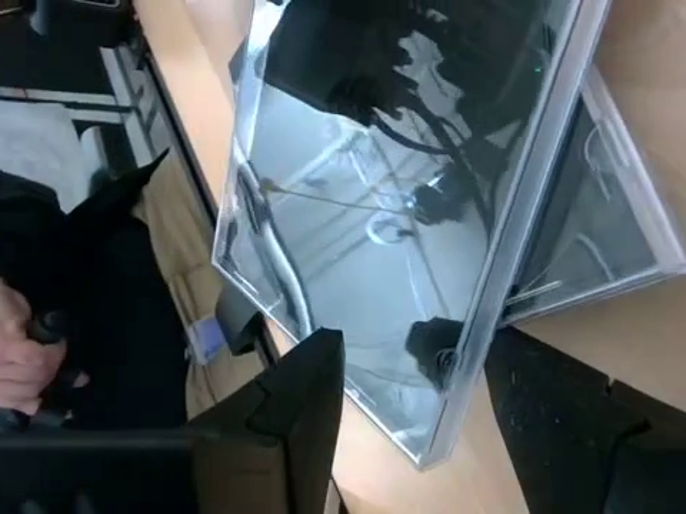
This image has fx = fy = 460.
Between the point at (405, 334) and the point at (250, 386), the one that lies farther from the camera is the point at (405, 334).
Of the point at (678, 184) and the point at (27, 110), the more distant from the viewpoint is the point at (27, 110).
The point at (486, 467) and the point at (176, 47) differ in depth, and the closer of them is the point at (486, 467).
